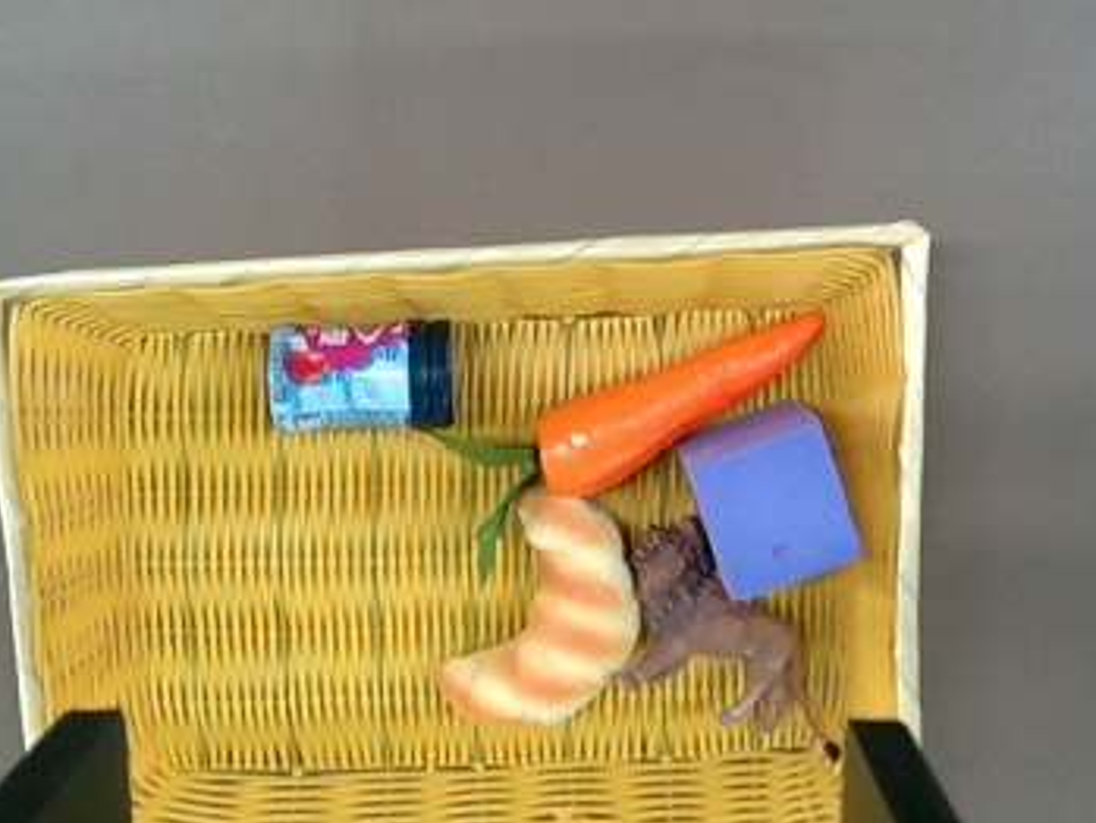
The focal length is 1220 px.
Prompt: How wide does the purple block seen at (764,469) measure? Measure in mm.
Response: 59mm

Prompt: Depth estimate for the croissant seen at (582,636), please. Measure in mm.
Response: 540mm

